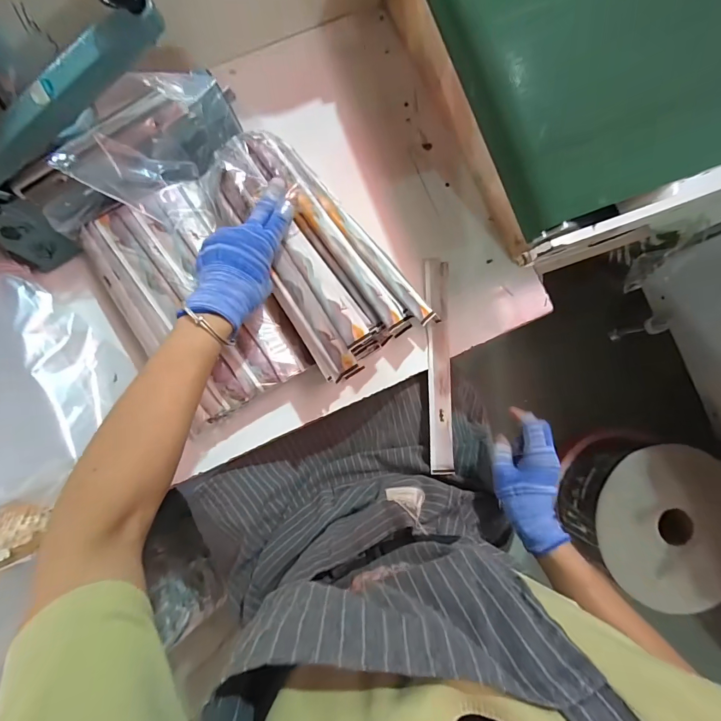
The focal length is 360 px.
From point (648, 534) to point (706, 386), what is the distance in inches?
14.77

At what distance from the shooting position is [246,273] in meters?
0.351

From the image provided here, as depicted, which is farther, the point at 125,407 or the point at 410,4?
the point at 410,4

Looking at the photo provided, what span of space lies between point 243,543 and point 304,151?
20.56 inches

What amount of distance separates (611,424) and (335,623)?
117.2 centimetres

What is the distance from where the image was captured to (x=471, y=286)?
1.600ft

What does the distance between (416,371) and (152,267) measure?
343 mm

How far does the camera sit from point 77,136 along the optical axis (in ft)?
1.281

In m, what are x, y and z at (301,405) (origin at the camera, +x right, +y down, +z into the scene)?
(-0.075, 0.058, 0.460)

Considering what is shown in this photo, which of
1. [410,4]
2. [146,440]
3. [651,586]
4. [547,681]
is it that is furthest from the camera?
[651,586]

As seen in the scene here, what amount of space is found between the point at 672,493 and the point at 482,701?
2.719 ft

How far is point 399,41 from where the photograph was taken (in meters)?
0.519

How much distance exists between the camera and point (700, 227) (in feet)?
2.254

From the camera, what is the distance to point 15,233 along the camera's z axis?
0.413 metres

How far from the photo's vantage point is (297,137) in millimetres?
495

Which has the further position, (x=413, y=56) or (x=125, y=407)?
(x=413, y=56)

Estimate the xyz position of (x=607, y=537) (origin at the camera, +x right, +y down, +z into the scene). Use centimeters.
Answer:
(50.3, 35.9, 73.3)

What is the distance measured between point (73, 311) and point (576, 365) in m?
1.206

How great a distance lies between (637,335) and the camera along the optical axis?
0.945 metres

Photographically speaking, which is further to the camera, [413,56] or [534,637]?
[413,56]

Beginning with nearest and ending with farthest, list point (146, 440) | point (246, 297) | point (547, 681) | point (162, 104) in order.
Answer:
1. point (547, 681)
2. point (146, 440)
3. point (246, 297)
4. point (162, 104)

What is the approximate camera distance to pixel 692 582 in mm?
719

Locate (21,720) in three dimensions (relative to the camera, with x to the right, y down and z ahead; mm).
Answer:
(-152, 161, 162)
